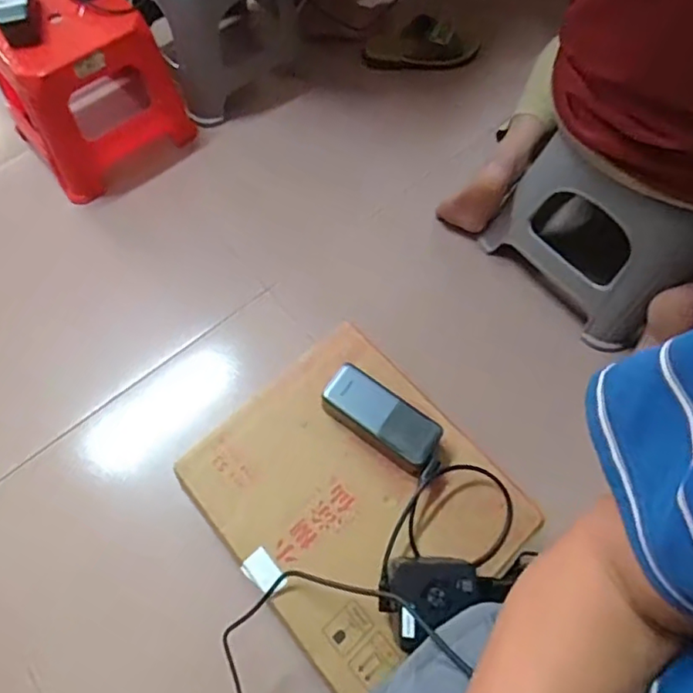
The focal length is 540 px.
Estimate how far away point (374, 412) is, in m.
0.600
